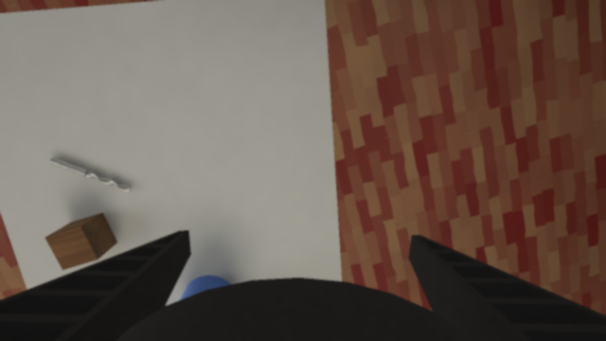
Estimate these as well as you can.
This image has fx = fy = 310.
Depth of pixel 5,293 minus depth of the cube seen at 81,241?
Compared with the cube seen at 81,241, pixel 5,293 is farther from the lens by 4.0 centimetres.
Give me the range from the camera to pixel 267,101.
The camera sees pixel 267,101 at a depth of 24.8 centimetres.
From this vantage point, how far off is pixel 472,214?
The camera sees pixel 472,214 at a depth of 28.0 centimetres.
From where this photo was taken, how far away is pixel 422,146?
The distance from the camera to pixel 422,146 comes out to 26.2 centimetres.
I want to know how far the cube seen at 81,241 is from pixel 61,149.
distance from the cube seen at 81,241 to pixel 61,149 is roughly 7.6 centimetres
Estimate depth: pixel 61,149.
The camera sees pixel 61,149 at a depth of 25.0 centimetres.
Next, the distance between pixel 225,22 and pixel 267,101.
distance from pixel 225,22 to pixel 267,101 is roughly 6.5 centimetres
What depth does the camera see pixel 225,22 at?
From the lens, pixel 225,22 is about 23.3 centimetres away.
